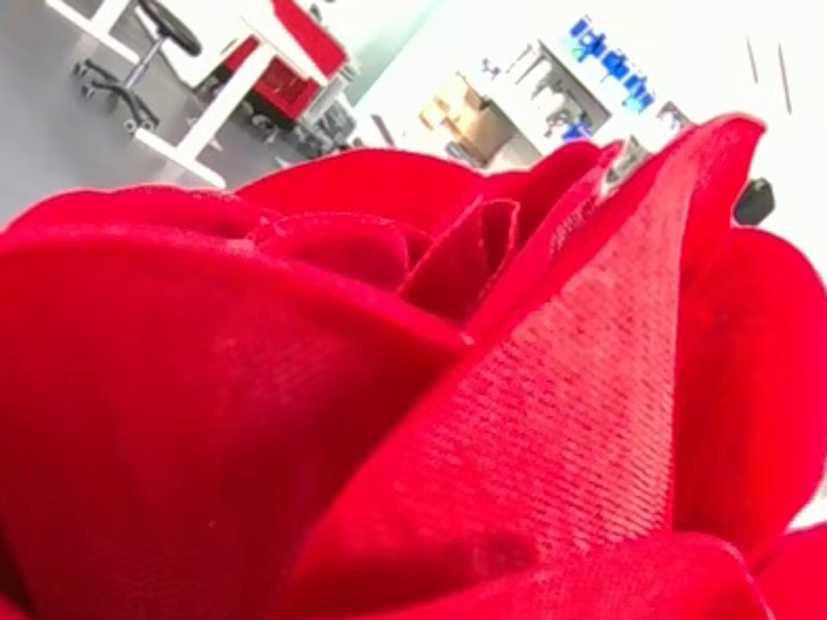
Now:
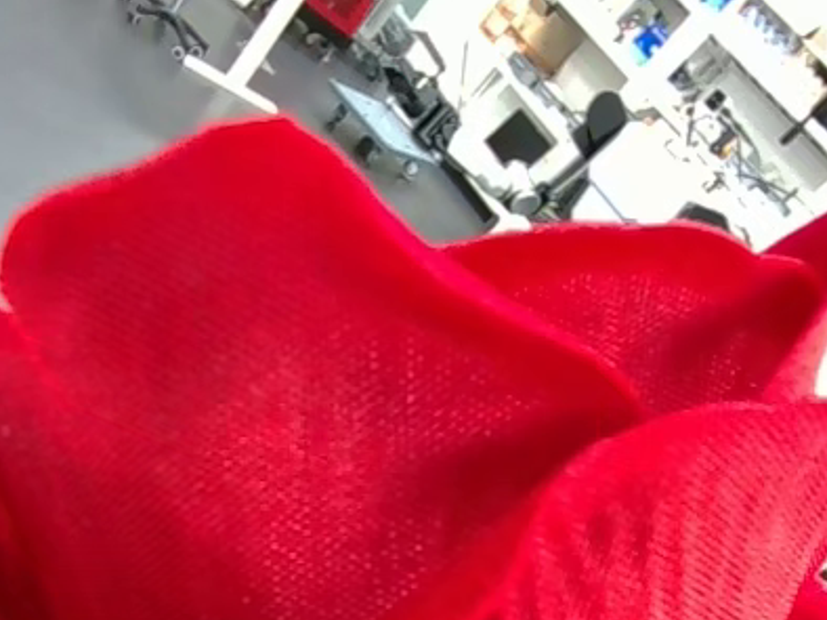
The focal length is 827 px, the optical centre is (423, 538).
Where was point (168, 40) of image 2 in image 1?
[121, 114]
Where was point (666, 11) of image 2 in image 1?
[590, 112]
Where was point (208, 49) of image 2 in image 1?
[159, 123]
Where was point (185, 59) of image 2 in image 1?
[137, 132]
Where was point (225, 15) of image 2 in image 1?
[176, 94]
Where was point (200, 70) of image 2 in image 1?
[150, 142]
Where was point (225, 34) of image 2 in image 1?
[175, 111]
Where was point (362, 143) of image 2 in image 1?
hidden
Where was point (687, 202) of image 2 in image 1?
hidden
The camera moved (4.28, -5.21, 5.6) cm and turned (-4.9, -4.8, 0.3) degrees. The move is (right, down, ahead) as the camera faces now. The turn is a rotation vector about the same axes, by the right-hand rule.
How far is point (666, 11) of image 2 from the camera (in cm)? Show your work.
Match in image 1: (590, 112)
Lens distortion: too large to triangulate
Depth ≈ 519.8 cm
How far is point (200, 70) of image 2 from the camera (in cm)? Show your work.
Match in image 1: (150, 142)
Lens distortion: small
Without the rotation = (150, 142) rotated by (4.9, 4.8, -0.3) degrees = (212, 64)
Disparity in x = 212 - 200 = 12 px
Pixels from centre = 212 - 423 = -211 px
Depth = (focal length × move right - pixels from centre × move ahead) / disparity = (827 × 4.28 - (-211) × 5.6) / 12 = (3539.56 - (-1181.6)) / 12 = 4721.16 / 12 = 393.4 cm
